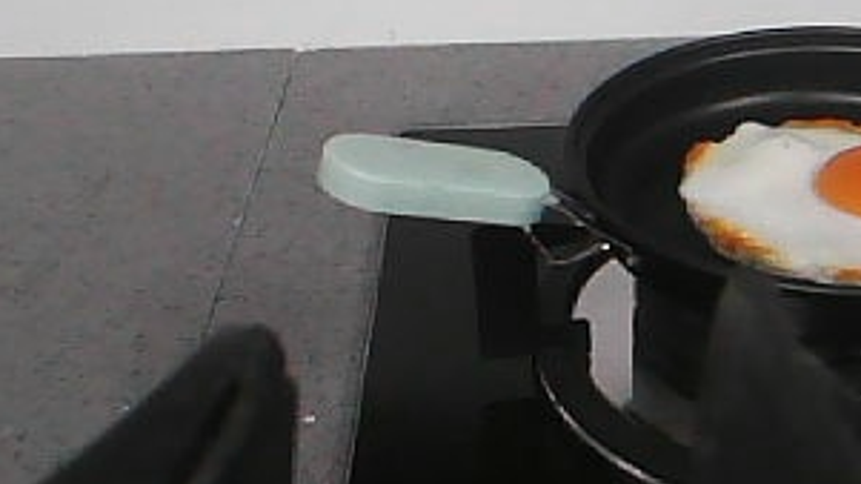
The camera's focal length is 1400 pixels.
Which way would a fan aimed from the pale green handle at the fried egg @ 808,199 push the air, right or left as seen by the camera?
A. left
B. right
B.
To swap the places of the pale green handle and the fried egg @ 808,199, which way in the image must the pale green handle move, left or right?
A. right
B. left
A.
